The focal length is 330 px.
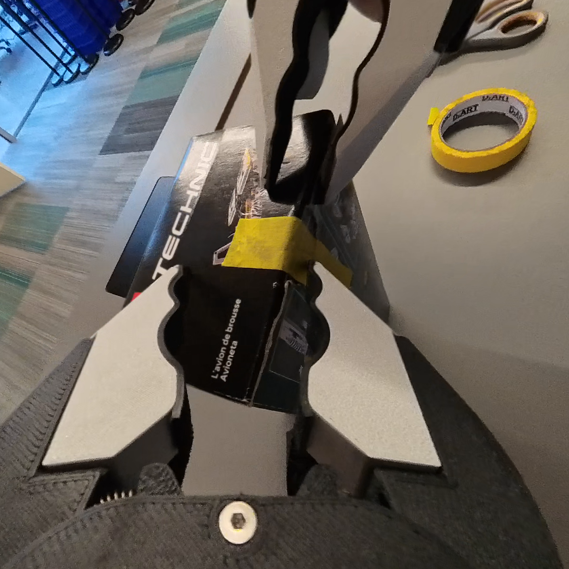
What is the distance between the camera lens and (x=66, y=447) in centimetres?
5.9

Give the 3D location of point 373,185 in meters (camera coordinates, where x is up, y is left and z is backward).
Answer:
(0.129, -0.114, -0.456)

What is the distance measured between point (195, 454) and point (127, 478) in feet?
1.265

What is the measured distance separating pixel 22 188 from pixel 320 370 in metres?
3.613

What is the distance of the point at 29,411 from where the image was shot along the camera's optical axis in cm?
6.5

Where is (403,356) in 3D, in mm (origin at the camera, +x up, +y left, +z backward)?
(-19, -30, -89)

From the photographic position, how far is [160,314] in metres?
0.098

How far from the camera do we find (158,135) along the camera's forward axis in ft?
6.980

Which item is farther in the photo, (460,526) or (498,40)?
(498,40)

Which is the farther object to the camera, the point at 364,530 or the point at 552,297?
the point at 552,297

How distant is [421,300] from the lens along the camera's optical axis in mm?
375

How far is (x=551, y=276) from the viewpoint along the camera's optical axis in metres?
0.342

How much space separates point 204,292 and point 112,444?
9.1cm

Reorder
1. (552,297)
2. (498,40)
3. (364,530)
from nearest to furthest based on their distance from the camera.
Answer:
(364,530), (552,297), (498,40)

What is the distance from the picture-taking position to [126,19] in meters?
3.069

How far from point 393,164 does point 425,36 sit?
0.354 metres

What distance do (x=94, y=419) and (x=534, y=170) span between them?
0.470m

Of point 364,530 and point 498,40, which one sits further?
point 498,40

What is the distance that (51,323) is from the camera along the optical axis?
180.9cm

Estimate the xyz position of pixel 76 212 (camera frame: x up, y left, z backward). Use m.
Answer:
(0.502, 1.492, -2.175)

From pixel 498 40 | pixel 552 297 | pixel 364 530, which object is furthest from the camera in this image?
pixel 498 40

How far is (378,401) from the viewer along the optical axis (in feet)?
0.248

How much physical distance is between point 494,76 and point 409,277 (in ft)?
0.938
